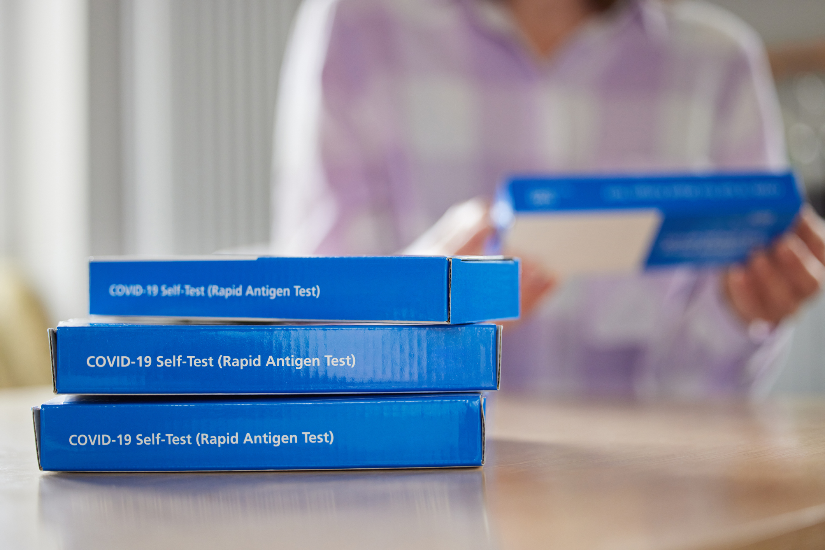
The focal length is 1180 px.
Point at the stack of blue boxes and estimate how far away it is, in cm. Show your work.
Pixel: (271, 374)
Opposite edges: (33, 410), (498, 345)
Apparent span = √((498 − 33)² + (410 − 345)²) = 470 px
Physical span ≈ 17.4 cm
Depth = focal length × physical span ÷ apparent span = 1180 × 17.4 ÷ 470 = 43.7 cm
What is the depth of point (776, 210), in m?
0.619
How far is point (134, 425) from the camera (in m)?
0.432
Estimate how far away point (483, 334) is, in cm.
44.2
